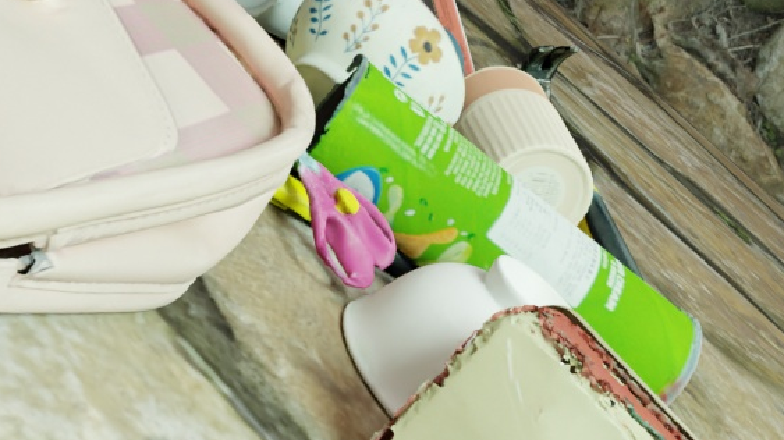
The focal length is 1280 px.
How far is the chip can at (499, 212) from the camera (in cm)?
67.2
